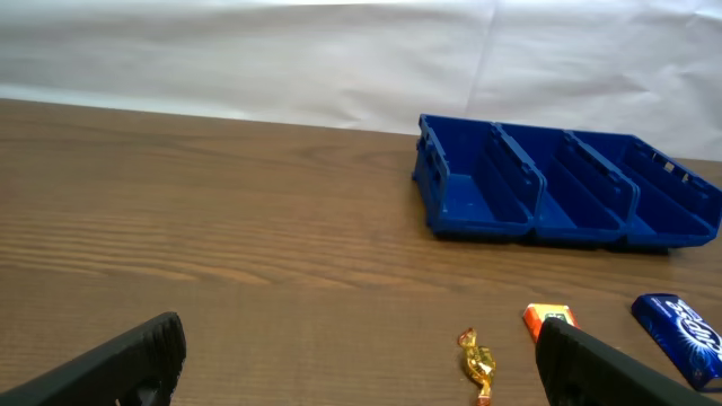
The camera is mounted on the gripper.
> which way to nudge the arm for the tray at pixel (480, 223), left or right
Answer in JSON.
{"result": "right"}
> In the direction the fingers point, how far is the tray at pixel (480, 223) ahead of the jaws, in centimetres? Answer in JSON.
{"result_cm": 26}
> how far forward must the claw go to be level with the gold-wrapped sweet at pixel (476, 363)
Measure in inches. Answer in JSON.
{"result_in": 5}
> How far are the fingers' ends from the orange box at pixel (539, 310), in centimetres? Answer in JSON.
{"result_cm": 27}
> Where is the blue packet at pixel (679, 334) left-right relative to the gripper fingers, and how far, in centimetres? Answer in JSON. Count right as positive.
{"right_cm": 25}
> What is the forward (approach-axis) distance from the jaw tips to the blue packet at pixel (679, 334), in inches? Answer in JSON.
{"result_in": 6}
